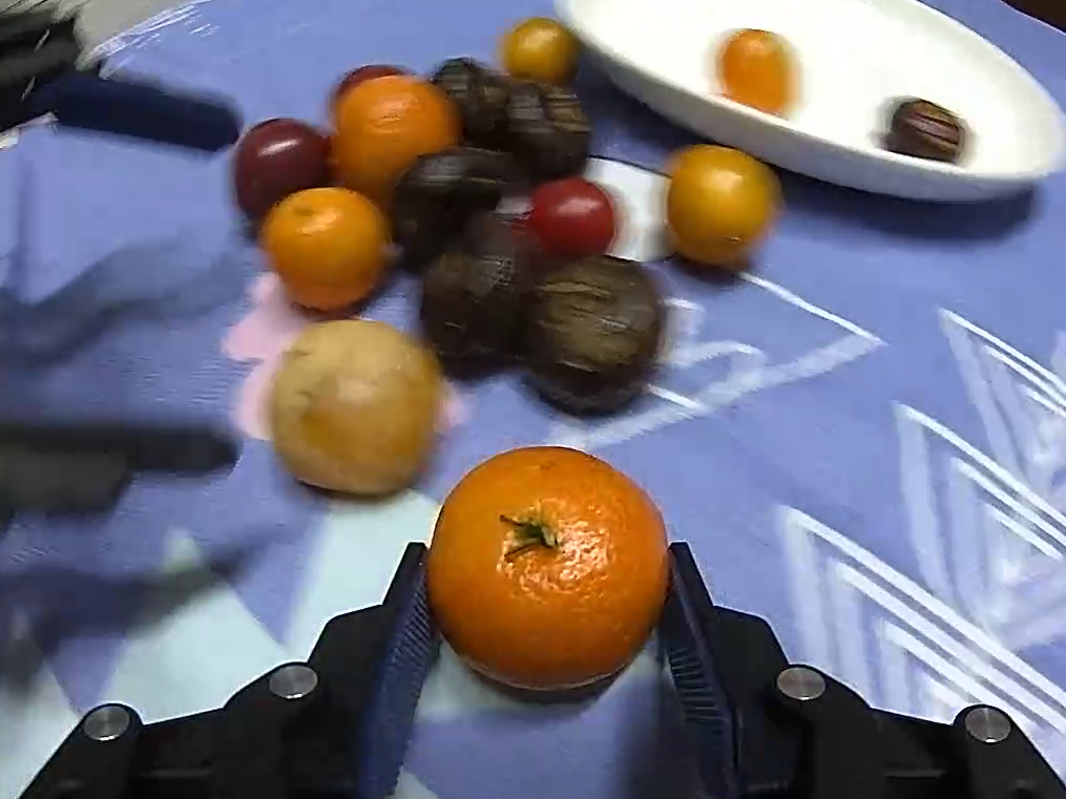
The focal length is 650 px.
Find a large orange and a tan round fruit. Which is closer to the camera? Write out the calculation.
Large orange: at (546, 564), depth: about 10.1 cm
Tan round fruit: at (355, 405), depth: about 13.4 cm
Depths: 10.1 < 13.4
Closer to the camera: large orange
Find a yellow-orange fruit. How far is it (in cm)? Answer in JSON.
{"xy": [719, 203], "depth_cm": 17.8}
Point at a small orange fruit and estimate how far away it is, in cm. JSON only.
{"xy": [756, 69], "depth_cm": 23.9}
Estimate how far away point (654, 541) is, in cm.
11.1
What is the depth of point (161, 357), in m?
0.178
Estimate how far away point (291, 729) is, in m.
0.067
